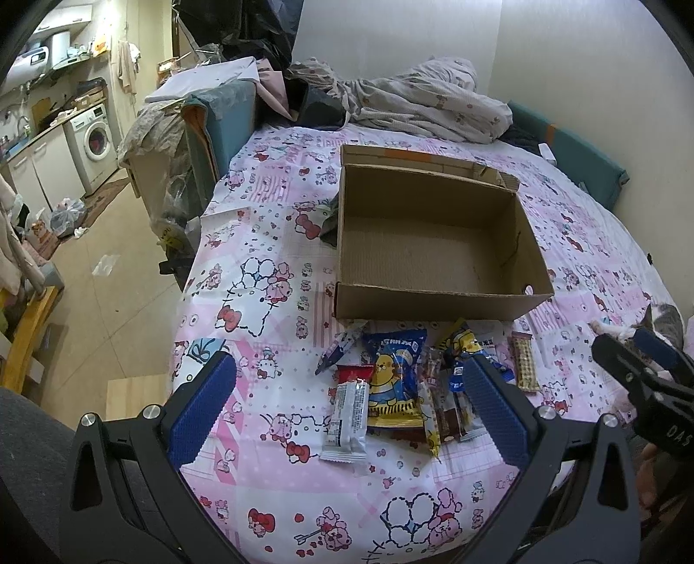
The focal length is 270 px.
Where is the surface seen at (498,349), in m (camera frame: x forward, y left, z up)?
(0.321, -0.207, -0.098)

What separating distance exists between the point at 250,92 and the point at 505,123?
3.568 feet

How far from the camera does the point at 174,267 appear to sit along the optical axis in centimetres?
63.7

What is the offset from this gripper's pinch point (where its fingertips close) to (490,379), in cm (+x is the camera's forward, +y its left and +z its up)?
(-4.5, -5.4, -0.4)

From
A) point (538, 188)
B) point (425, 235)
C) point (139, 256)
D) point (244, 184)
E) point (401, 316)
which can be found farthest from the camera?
point (139, 256)

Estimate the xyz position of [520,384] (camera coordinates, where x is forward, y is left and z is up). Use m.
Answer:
(0.269, -0.218, -0.135)

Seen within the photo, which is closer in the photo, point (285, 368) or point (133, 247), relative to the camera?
point (285, 368)

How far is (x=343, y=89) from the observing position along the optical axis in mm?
1089

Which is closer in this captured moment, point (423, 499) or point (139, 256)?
point (423, 499)

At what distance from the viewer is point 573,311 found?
1.139 ft

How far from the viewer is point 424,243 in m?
0.413

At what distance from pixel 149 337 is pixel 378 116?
1.244 meters

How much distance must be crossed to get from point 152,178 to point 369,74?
55.76 inches

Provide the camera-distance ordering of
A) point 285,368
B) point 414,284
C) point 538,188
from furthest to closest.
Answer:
point 538,188 > point 414,284 > point 285,368

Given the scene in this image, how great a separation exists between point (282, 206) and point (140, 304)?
847 mm

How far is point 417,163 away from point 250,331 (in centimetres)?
44.4

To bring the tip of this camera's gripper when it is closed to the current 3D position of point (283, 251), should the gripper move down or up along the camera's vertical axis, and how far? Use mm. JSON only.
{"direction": "up", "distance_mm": 77}

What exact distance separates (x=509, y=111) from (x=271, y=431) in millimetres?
1455

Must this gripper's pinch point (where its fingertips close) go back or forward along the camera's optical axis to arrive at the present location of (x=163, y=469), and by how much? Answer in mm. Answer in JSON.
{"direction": "back", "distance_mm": 89}

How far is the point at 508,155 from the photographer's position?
0.934 m

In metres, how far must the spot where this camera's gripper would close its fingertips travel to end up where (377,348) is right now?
0.167

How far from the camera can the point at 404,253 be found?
401mm

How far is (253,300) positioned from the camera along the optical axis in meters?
0.339

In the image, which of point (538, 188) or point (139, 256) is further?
point (139, 256)

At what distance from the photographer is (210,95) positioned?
407 millimetres

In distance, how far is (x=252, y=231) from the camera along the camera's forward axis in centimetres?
44.7

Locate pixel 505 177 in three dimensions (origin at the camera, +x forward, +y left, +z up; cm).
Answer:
(39.4, -27.9, 17.9)
